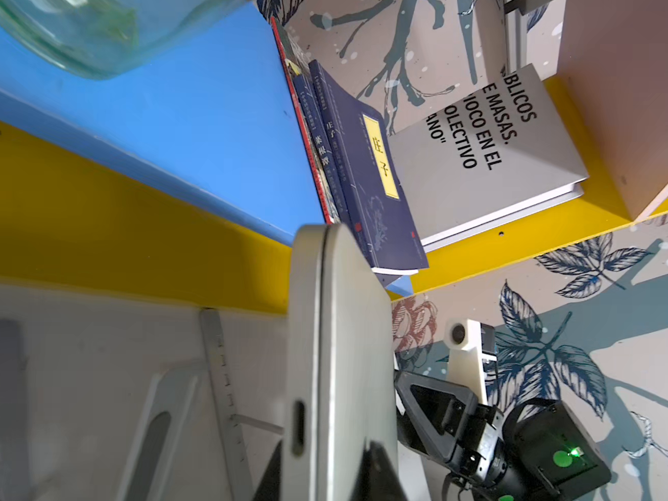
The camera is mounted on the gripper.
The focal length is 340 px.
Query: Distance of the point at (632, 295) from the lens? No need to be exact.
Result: 65 centimeters
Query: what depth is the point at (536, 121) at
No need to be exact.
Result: 40 centimeters
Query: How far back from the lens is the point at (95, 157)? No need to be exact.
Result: 13 centimeters
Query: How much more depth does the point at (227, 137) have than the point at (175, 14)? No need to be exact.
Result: 9 centimeters
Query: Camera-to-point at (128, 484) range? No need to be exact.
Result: 12 centimeters
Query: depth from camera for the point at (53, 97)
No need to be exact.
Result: 11 centimeters
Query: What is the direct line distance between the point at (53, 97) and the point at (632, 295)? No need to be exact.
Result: 86 centimeters
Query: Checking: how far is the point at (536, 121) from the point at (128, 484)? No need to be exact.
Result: 47 centimeters
